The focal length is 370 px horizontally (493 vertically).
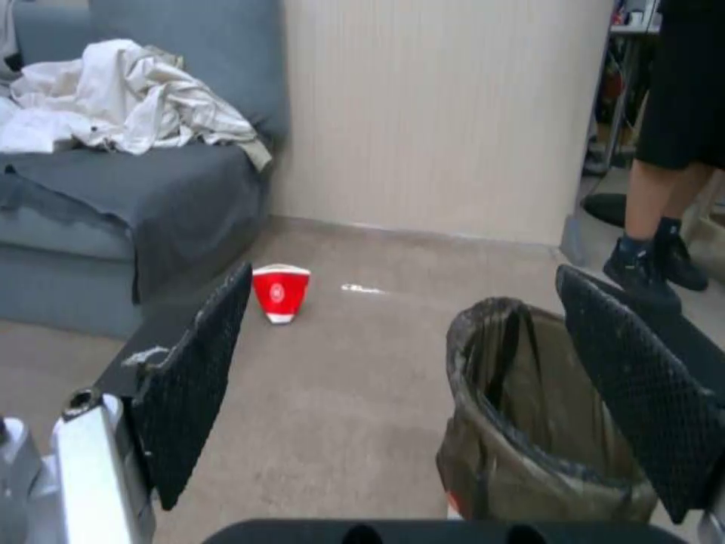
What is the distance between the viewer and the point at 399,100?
1.31 meters

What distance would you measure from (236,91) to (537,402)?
1110 mm

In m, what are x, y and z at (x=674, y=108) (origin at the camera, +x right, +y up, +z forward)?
(0.913, 0.368, 1.078)

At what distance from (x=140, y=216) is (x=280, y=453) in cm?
44.2

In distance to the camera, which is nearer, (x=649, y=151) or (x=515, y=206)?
(x=649, y=151)

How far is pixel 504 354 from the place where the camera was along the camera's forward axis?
54.3 cm

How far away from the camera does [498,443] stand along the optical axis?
1.181 feet

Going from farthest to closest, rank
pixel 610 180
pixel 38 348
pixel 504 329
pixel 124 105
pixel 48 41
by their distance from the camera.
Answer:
pixel 610 180 > pixel 48 41 > pixel 124 105 > pixel 38 348 > pixel 504 329

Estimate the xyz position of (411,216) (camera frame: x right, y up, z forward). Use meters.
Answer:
(0.190, 0.173, 1.442)

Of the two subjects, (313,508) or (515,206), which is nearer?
(313,508)

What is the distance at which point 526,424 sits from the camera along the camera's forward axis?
56.0 centimetres

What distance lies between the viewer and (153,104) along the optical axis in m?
1.03

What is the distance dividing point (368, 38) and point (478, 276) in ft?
2.33

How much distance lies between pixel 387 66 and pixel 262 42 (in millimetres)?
422

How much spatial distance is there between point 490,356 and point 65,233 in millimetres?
816

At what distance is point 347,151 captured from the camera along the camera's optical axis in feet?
4.55

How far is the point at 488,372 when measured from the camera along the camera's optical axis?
54.6 cm

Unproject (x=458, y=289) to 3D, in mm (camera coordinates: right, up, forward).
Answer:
(294, -32, 1139)

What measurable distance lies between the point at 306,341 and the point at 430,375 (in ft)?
0.97

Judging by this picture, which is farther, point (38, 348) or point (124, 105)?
point (124, 105)

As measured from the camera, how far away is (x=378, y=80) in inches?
51.26

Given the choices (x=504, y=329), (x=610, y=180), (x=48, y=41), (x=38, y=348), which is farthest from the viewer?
(x=610, y=180)

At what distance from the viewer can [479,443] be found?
0.39 meters
